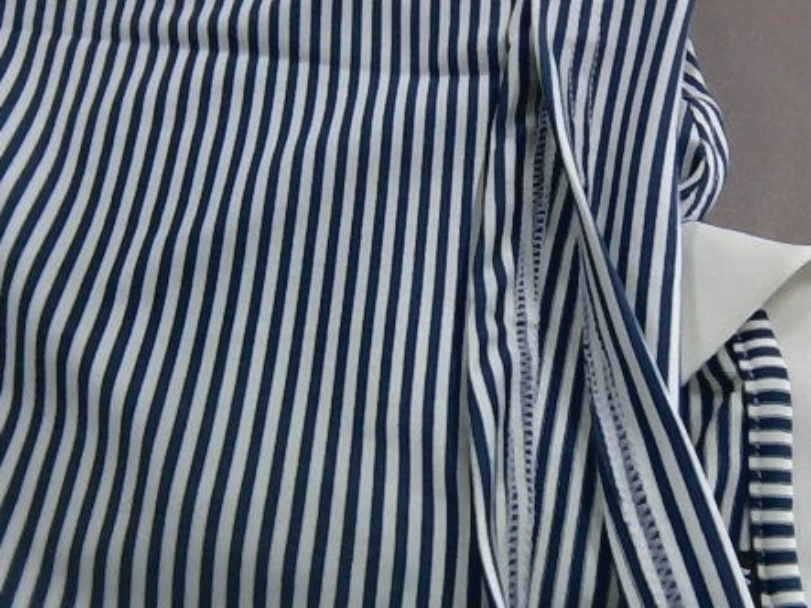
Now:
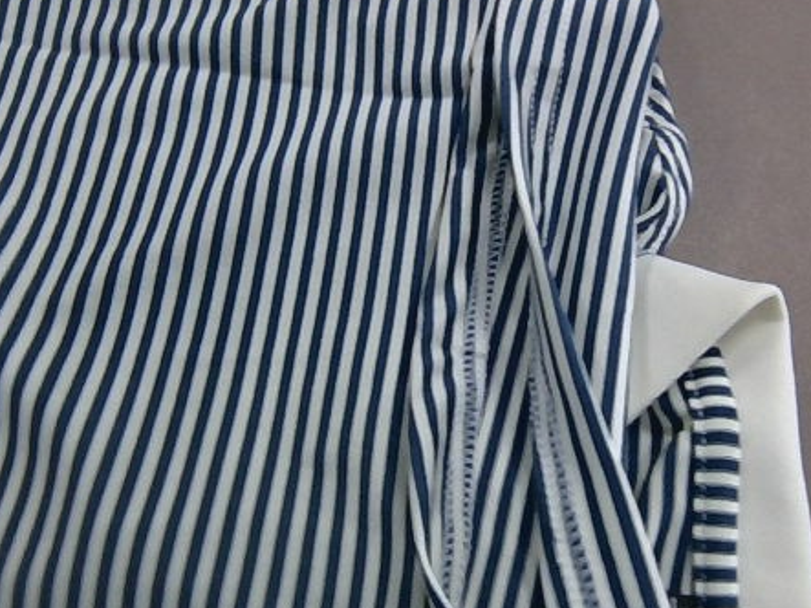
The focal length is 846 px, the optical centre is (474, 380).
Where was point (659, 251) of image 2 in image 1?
[701, 218]
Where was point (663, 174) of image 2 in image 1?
[701, 143]
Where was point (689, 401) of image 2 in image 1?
[738, 363]
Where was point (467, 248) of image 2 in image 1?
[512, 220]
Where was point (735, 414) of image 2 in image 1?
[785, 374]
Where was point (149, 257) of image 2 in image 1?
[202, 238]
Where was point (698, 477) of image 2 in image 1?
[751, 435]
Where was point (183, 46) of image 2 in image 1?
[222, 32]
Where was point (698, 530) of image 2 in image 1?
[754, 487]
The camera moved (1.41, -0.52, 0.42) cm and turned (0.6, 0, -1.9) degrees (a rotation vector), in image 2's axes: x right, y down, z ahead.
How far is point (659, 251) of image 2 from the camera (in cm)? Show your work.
Same point in image 1: (701, 218)
Lens distortion: small
Corrected for the turn = (701, 218) rotated by (-0.6, 0, 1.9) degrees = (706, 235)
Shift in x = 706 - 659 = 47 px
Pixels from centre = 706 - 474 = 232 px
Depth = (focal length × move right - pixels from centre × move ahead) / shift = (846 × 1.41 - 232 × 0.42) / 47 = (1192.86 - 97.44) / 47 = 1095.42 / 47 = 23.3 cm
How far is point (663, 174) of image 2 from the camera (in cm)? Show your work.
Same point in image 1: (701, 143)
Lens distortion: small
Corrected for the turn = (701, 143) rotated by (-0.6, 0, 1.9) degrees = (708, 160)
Shift in x = 708 - 663 = 45 px
Pixels from centre = 708 - 474 = 234 px
Depth = (focal length × move right - pixels from centre × move ahead) / shift = (846 × 1.41 - 234 × 0.42) / 45 = (1192.86 - 98.28) / 45 = 1094.58 / 45 = 24.3 cm
